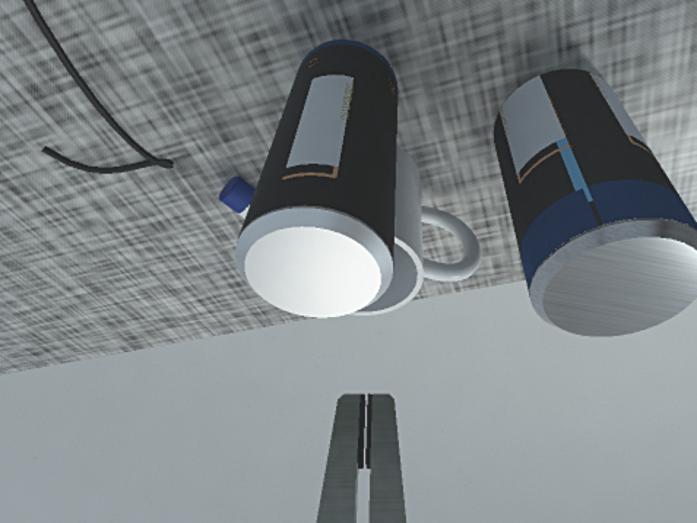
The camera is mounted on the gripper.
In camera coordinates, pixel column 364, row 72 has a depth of 8.3 inches.
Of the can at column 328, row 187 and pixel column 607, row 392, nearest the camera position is the can at column 328, row 187.
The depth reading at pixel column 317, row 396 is 84.3 inches.
